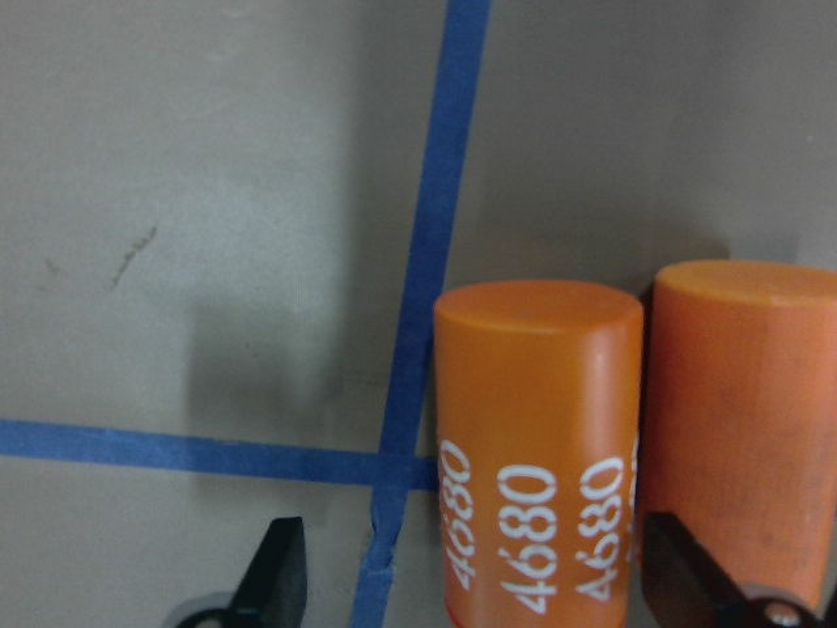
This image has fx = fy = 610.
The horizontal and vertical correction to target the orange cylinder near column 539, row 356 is 0.4 inches right and 2.1 inches up.
